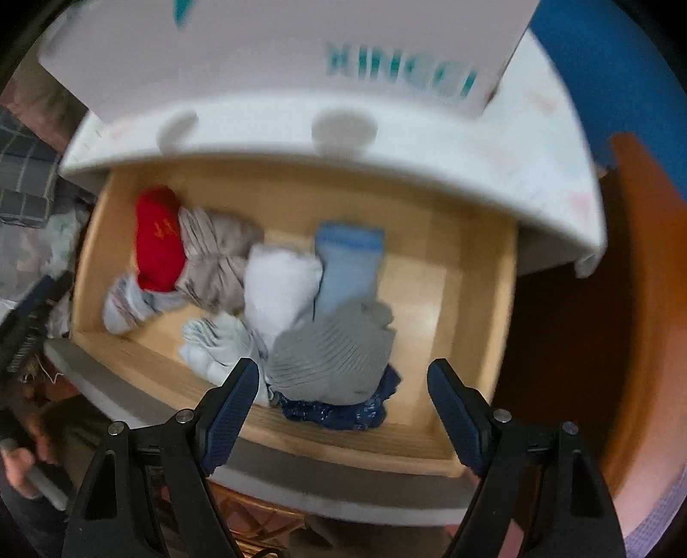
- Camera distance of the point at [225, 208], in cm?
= 26.2
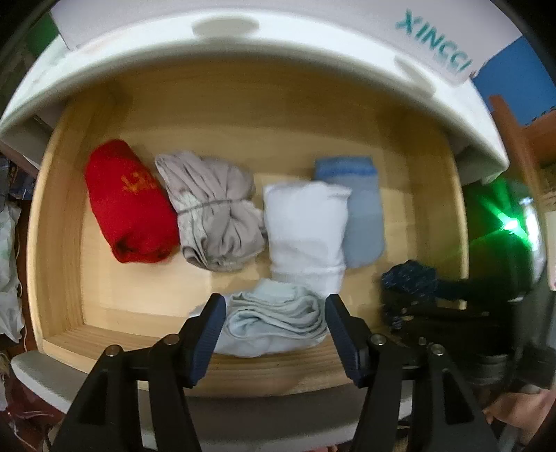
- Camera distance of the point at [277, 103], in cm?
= 21.2
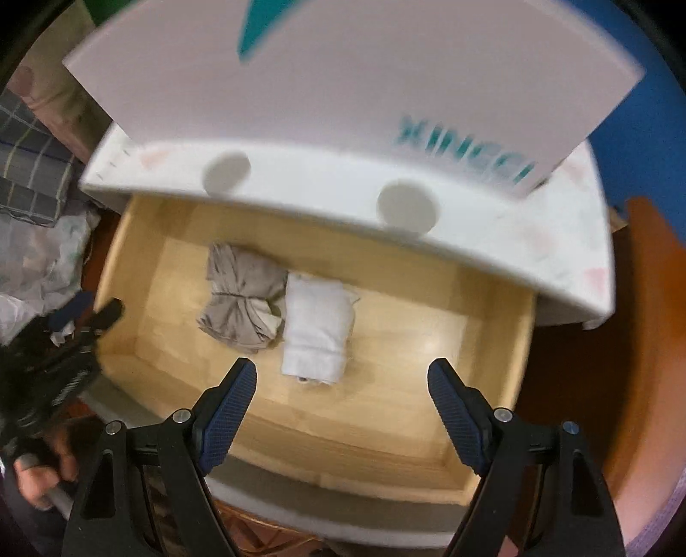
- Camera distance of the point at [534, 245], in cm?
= 12.7
